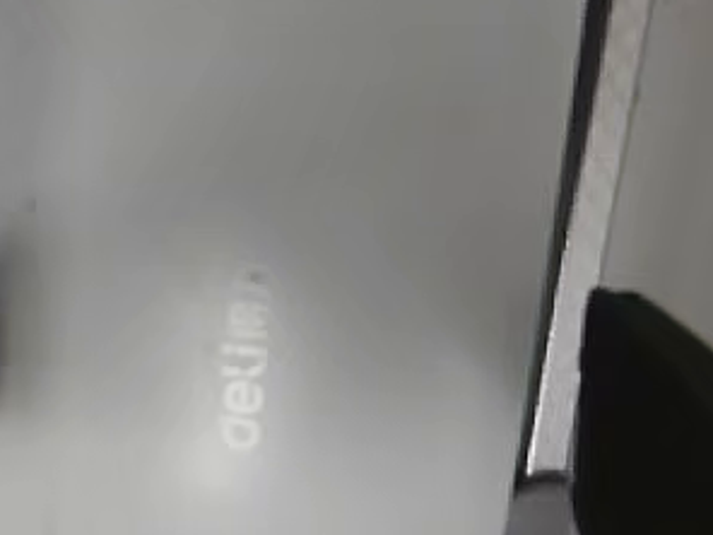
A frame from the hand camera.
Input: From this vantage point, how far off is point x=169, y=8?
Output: 12.4 centimeters
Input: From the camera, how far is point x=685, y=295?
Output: 18.9 centimeters
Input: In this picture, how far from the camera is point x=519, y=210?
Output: 13.9 centimeters
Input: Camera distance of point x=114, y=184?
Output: 13.1 centimeters
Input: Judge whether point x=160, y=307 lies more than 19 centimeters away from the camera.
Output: no
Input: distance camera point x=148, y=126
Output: 12.9 centimeters
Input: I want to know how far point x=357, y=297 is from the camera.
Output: 14.0 centimeters
